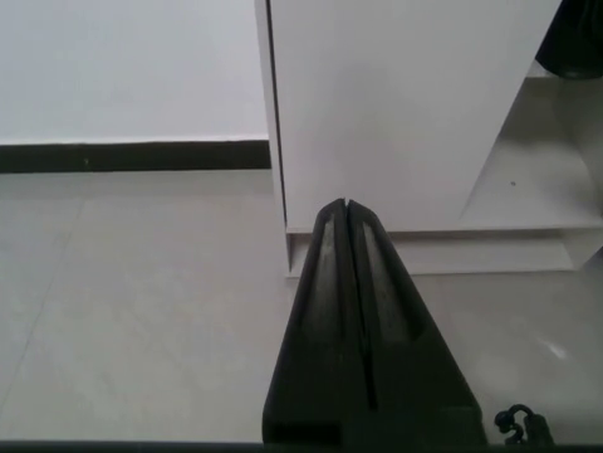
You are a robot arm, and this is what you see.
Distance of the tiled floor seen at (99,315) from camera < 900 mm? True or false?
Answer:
true
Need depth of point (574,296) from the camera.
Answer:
582 mm
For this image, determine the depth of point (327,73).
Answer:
333 mm
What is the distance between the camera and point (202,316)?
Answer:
570 mm
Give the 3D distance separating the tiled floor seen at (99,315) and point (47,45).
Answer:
363 mm
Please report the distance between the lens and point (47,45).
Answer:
548 mm
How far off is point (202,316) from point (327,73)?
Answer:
376 mm
